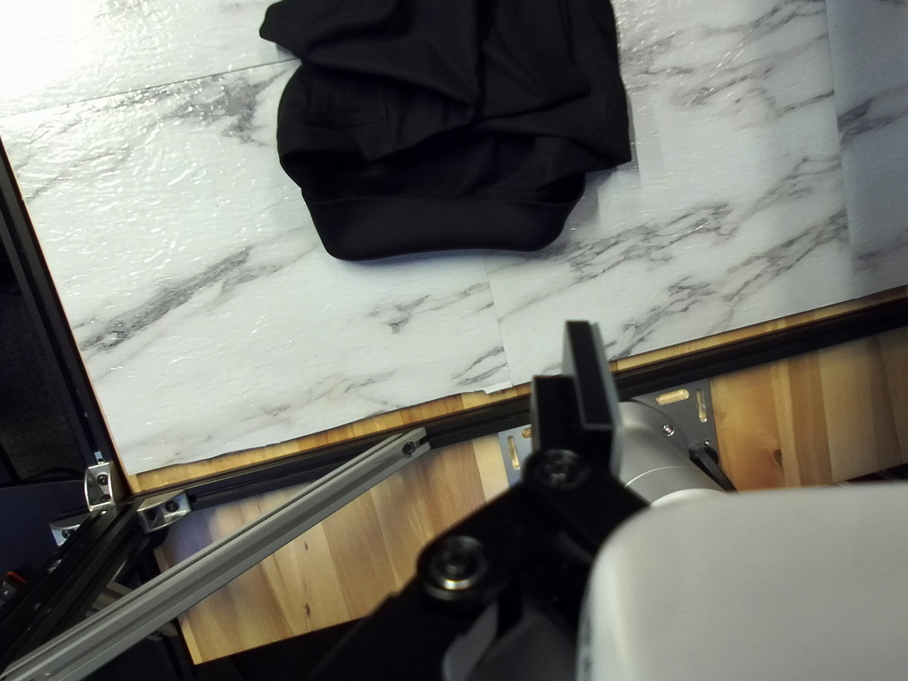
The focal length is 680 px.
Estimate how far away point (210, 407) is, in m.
0.52
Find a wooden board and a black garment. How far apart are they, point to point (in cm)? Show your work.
Wooden board: pixel (831, 414), depth: about 61.1 cm
Black garment: pixel (453, 102), depth: about 48.0 cm
Difference across the image: about 40.5 cm
Depth difference = 61.1 - 48.0 = 13.1 cm
Distance = sqrt(difference across the image^2 + depth difference^2) = sqrt(40.5^2 + 13.1^2) = 42.6 cm
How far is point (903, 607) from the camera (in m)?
0.06
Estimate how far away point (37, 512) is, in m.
0.70
